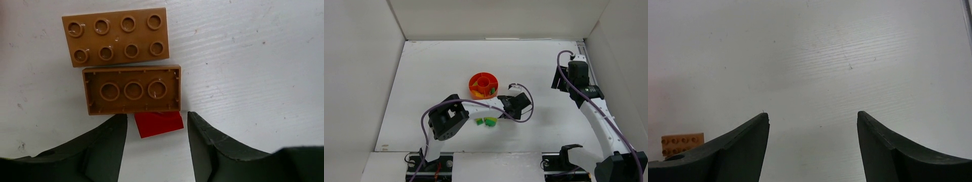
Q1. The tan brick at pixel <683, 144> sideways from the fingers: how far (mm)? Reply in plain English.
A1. The arm's lateral step to align the jaws with the tan brick at pixel <683, 144> is 206 mm to the left.

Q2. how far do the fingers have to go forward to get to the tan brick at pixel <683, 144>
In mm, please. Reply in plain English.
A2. Along the tool axis, the tan brick at pixel <683, 144> sits beyond the tool tip by 62 mm.

